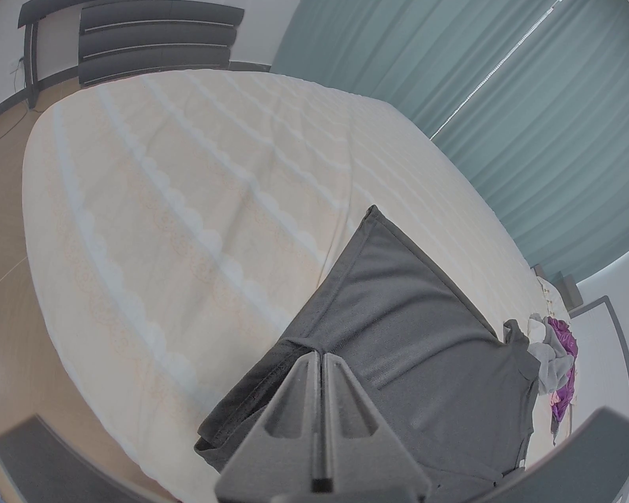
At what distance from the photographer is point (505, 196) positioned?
1.067 metres

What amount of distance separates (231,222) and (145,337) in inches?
4.52

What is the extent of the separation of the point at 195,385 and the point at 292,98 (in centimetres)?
51.1

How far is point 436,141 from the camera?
1195 millimetres

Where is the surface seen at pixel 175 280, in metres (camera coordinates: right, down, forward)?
(-0.102, 0.021, 0.133)

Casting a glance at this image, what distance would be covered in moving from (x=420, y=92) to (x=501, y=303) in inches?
56.70

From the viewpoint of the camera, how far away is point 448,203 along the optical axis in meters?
0.490

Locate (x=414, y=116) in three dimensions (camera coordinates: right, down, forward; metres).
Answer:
(0.697, -0.964, 1.199)

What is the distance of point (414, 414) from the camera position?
0.150 metres

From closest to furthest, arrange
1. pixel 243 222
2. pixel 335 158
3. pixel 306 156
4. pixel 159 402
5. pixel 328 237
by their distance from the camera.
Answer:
1. pixel 159 402
2. pixel 243 222
3. pixel 328 237
4. pixel 306 156
5. pixel 335 158

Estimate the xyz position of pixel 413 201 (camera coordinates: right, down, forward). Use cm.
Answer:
(19.6, -9.9, 37.5)

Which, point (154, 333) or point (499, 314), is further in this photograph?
point (499, 314)

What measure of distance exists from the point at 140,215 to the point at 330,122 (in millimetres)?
399

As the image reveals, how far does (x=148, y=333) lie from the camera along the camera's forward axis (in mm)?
108

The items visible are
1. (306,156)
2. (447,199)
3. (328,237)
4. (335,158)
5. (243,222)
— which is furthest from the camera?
(447,199)

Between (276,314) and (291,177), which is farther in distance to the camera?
(291,177)

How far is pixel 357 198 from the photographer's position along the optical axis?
0.932ft

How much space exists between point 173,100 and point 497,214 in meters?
1.792

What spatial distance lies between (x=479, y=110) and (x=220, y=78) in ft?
4.929

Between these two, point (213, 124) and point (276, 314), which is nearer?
point (276, 314)

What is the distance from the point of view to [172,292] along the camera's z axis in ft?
0.419

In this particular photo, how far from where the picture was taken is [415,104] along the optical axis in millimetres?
1147

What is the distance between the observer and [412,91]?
3.655 feet
